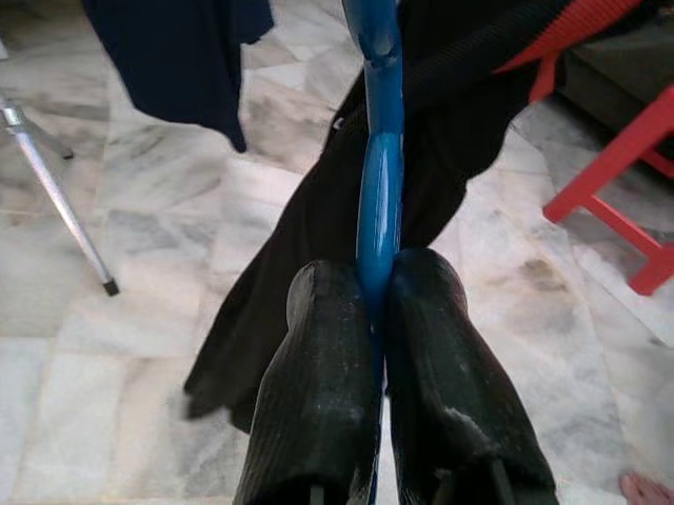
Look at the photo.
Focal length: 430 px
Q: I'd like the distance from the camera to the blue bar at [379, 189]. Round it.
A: Roughly 9 centimetres.
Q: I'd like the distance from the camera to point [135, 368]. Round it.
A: Roughly 86 centimetres.
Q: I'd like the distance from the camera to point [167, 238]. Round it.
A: Roughly 103 centimetres.
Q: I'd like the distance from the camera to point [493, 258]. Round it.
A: Roughly 113 centimetres.
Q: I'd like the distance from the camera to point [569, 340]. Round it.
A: Roughly 103 centimetres.
